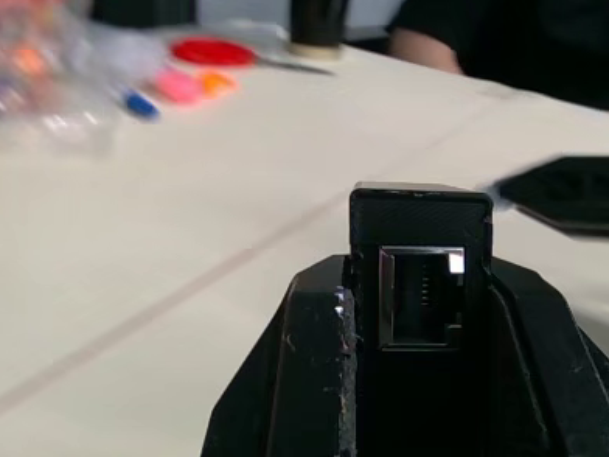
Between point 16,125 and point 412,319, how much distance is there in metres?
0.40

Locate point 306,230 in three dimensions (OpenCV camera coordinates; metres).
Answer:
(0.002, 0.001, 0.332)

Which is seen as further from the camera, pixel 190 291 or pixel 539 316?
pixel 190 291

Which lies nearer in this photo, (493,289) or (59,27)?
(493,289)

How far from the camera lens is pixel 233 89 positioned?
57.1cm

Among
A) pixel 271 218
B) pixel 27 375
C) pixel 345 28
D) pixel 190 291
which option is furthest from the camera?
pixel 345 28

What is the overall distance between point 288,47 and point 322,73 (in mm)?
107

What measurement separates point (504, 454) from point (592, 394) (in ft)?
0.05

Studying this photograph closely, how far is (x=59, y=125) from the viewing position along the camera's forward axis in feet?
1.39

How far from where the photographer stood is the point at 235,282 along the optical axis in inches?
11.19

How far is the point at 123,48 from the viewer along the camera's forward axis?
506 millimetres

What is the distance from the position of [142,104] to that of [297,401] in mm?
450

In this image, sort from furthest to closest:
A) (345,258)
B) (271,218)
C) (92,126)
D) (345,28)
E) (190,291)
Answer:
1. (345,28)
2. (92,126)
3. (271,218)
4. (190,291)
5. (345,258)

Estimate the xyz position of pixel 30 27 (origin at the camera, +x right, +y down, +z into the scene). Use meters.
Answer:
(-0.185, -0.136, 0.425)

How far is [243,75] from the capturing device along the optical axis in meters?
0.62

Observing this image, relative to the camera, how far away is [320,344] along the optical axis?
0.07 m

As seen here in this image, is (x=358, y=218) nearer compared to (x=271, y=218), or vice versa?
(x=358, y=218)

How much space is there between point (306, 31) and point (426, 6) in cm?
21.4

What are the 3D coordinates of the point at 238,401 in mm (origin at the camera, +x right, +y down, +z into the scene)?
(-7, 19, 68)

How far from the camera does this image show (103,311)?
0.26m

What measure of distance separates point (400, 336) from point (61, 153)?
374mm

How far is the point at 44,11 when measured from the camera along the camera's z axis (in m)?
0.43

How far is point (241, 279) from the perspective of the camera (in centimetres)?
28.7
